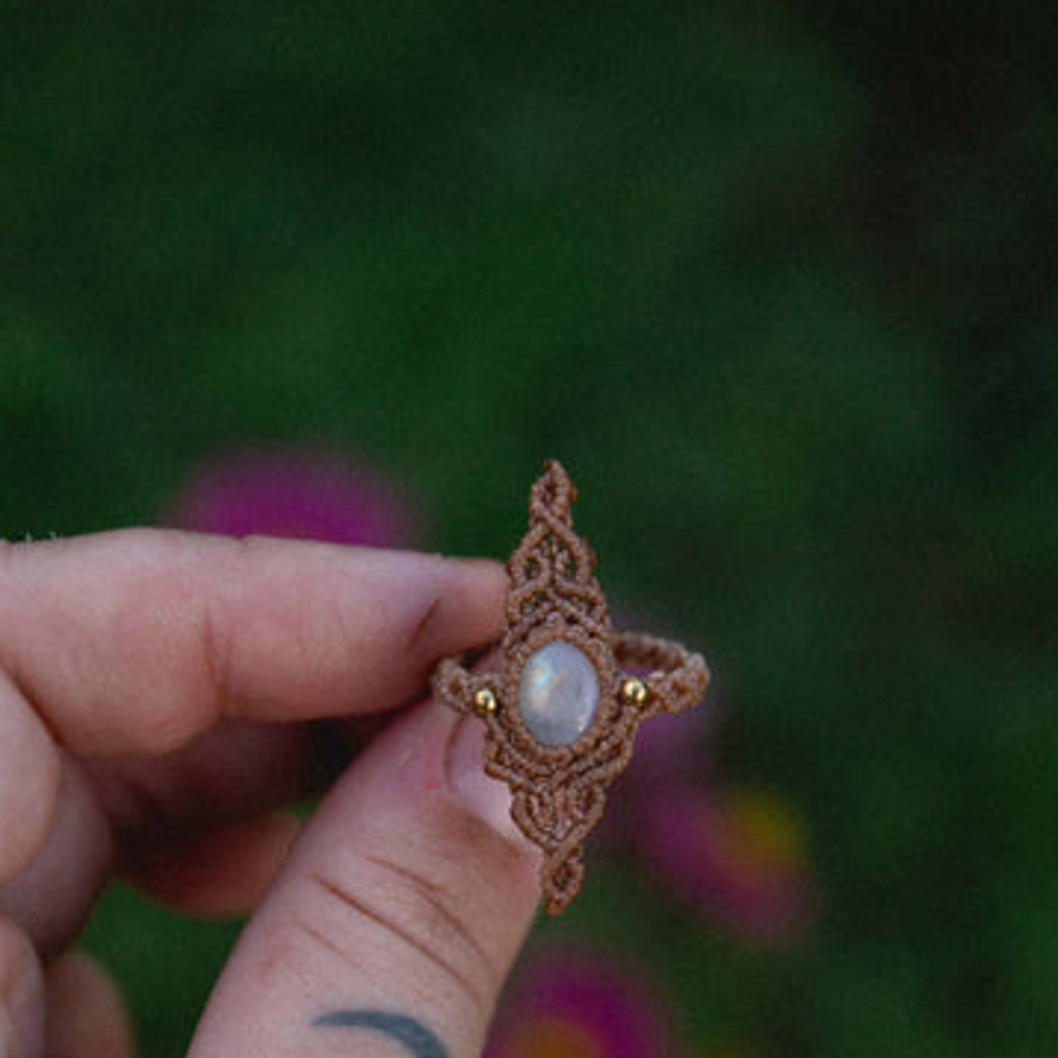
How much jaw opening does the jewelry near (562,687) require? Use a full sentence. The jewelry near (562,687) has a width of 0.022 m.
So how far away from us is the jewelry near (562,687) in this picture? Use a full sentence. Relative to the camera, the jewelry near (562,687) sits at a depth of 0.229 m.
